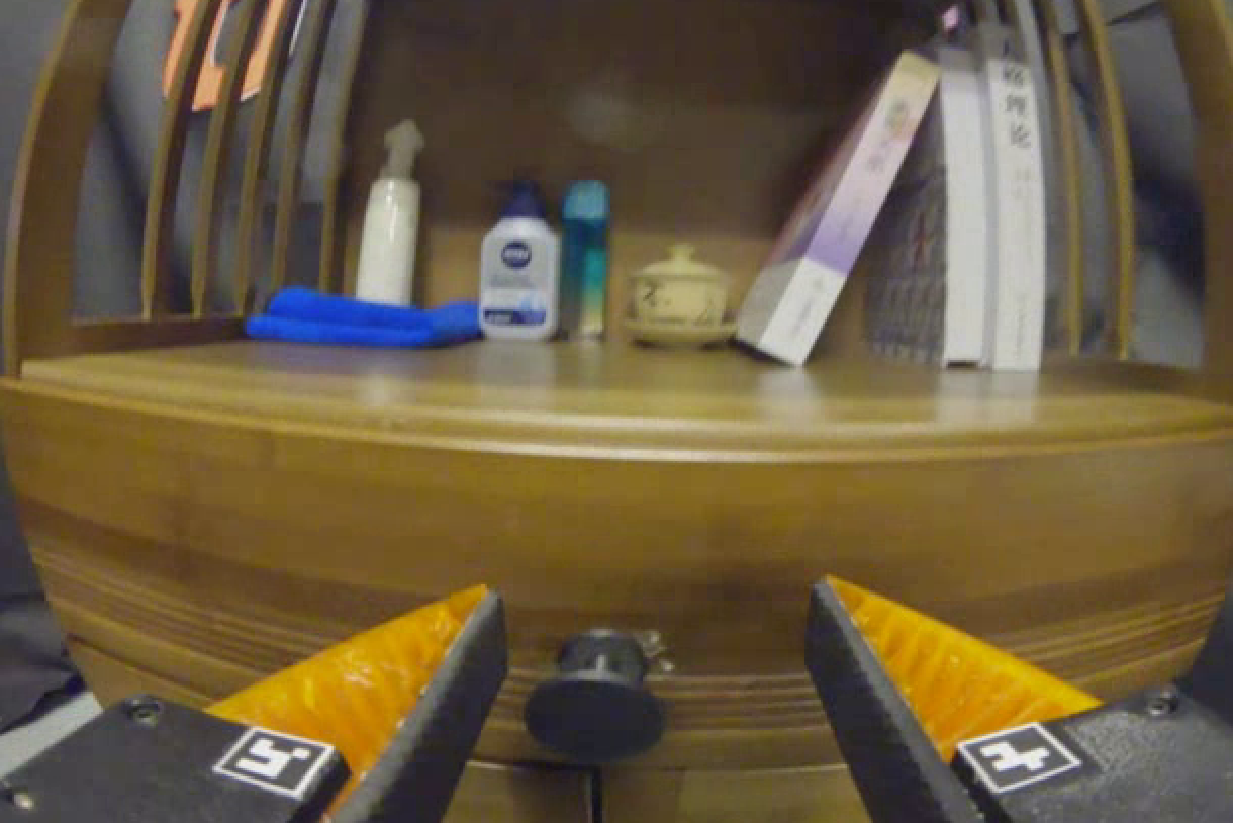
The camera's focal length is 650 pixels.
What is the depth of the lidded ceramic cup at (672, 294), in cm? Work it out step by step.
Actual span ≈ 7.4 cm
Edges: (629, 291), (734, 300)
Apparent span = √((734 - 629)² + (300 - 291)²) = 105 px
Depth = focal length × actual span / apparent span = 650 × 7.4 / 105 = 45.8 cm
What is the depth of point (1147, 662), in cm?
18.0
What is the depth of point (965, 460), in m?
0.179
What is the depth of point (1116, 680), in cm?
17.8
